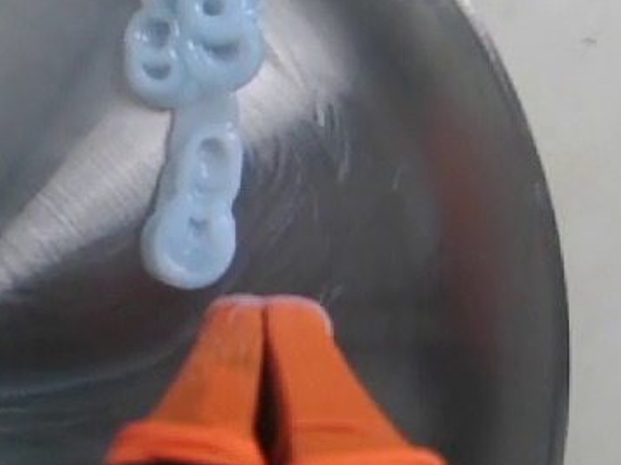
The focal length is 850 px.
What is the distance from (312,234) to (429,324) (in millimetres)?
31

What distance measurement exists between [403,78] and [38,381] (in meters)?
0.10

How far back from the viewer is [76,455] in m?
0.17

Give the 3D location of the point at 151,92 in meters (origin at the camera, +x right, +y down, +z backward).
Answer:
(-0.032, -0.028, -0.170)

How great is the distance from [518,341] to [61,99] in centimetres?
10.7

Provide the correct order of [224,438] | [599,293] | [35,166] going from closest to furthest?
[224,438], [35,166], [599,293]

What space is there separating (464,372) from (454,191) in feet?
0.12

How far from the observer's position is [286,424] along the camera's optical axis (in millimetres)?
91

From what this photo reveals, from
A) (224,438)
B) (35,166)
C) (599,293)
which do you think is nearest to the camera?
(224,438)

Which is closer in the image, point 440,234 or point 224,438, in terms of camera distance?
point 224,438

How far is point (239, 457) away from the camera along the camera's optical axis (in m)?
0.08

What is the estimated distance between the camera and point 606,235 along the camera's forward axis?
7.76 inches

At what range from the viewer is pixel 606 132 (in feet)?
0.64

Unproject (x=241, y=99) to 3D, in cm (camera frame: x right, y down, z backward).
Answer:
(-1.4, -2.8, -17.5)

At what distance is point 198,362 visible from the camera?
0.10 metres

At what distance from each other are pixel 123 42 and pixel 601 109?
107mm

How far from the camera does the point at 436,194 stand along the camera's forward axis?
7.16 inches

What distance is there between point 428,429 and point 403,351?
1.7cm

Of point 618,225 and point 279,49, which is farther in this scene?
point 618,225

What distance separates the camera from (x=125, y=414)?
175 millimetres

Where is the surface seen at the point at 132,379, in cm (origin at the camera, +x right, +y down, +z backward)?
(-3.6, 2.9, -17.4)

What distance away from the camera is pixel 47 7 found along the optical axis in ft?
0.54

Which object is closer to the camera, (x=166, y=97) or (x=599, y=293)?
(x=166, y=97)
